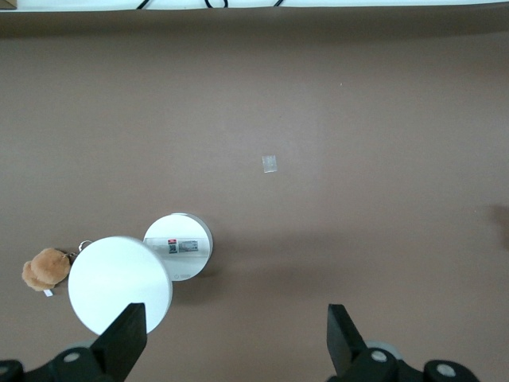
Q1. Estimate the left/right move needed to align the gripper with the white round-based stand @ <179, 245>. I need it in m. A rough figure will do.
A1. Left: 0.13 m.

Q2. Along the gripper's pointing direction, would the white round-based stand @ <179, 245> lie beyond a 0.2 m advance?
A2. Yep.

